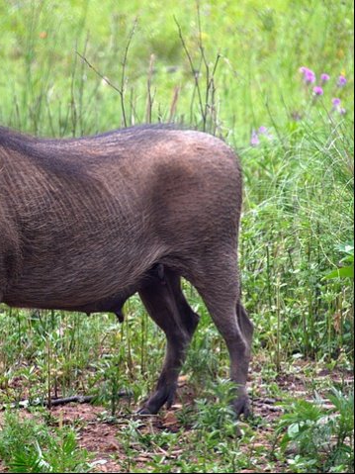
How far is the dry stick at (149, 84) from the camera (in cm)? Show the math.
Endpoints: (151, 53), (148, 123)
Actual size: about 34.5 cm
Size in the image = sqrt((151 - 148)^2 + (123 - 53)^2) = 70 px
Focal length: about 2280 px
Depth = focal length * actual size / size in the image = 2280 * 34.5 / 70 = 1123.7 cm
